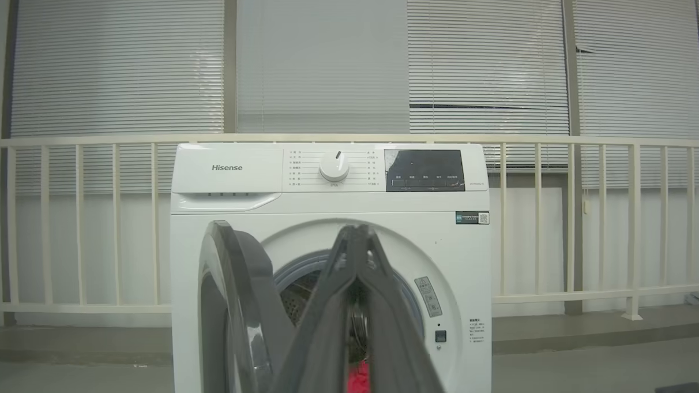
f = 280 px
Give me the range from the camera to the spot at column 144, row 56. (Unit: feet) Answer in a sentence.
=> The camera sees the spot at column 144, row 56 at a depth of 4.8ft.
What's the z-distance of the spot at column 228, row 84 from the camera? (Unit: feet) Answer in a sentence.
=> The spot at column 228, row 84 appears at a camera distance of 4.8ft.
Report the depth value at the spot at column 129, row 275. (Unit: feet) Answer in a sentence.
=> The distance between the lens and the spot at column 129, row 275 is 4.3ft.
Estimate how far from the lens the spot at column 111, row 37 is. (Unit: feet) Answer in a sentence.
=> The spot at column 111, row 37 lies at roughly 4.8ft from the camera.
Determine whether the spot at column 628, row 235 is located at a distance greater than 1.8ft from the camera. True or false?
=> True
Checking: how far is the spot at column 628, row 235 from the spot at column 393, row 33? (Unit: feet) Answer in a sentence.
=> In the real scene, the spot at column 628, row 235 and the spot at column 393, row 33 are separated by 5.3ft, point to point.
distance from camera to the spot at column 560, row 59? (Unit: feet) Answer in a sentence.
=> The spot at column 560, row 59 lies at roughly 4.9ft from the camera.
